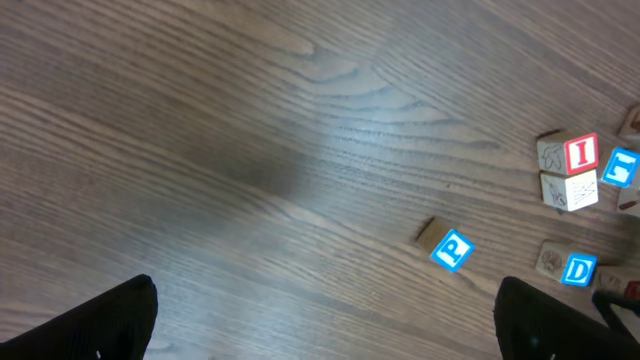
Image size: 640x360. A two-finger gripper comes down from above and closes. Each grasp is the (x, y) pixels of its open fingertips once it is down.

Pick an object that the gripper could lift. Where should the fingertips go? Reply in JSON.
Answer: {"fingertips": [[418, 267], [465, 217]]}

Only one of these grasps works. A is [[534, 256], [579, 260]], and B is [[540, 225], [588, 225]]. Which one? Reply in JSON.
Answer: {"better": "A", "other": "misses"}

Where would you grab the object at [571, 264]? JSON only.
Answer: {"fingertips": [[554, 289], [568, 227]]}

